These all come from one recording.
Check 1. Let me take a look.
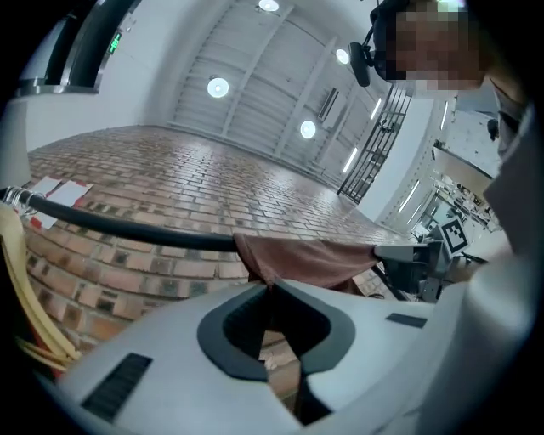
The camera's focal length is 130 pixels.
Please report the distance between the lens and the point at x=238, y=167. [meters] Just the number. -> 1.37
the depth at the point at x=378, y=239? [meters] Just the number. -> 1.49
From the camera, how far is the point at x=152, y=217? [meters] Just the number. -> 0.36
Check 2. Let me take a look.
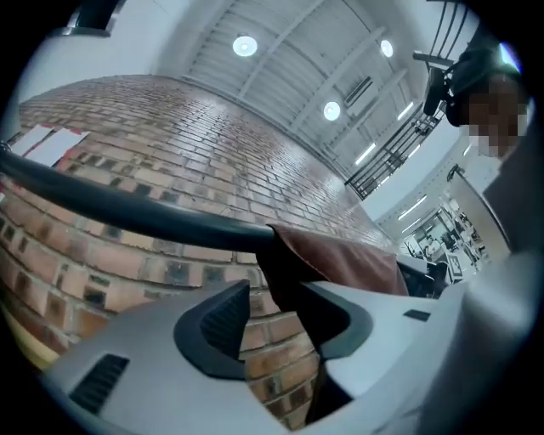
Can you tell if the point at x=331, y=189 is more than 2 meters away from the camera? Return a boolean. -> false
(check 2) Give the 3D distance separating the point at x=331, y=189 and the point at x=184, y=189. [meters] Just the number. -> 1.62
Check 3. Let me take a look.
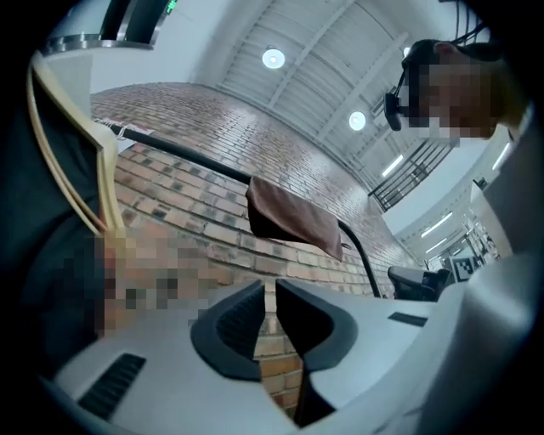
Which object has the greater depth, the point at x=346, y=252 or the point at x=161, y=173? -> point at x=346, y=252
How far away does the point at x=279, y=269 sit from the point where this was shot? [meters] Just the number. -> 0.42
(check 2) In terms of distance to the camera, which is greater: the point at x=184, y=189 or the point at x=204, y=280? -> point at x=184, y=189
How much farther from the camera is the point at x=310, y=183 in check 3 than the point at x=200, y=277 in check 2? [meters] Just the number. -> 0.85
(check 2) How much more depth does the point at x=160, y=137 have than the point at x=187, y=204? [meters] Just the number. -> 0.08
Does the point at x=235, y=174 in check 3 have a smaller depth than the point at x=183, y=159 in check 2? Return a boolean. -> true
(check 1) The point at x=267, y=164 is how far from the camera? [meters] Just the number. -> 2.54
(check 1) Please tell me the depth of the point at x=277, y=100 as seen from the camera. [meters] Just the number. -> 3.28
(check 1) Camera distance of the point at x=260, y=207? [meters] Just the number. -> 0.77
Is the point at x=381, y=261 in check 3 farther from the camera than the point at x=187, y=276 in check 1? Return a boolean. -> true
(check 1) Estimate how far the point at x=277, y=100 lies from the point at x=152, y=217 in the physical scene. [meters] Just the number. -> 4.72
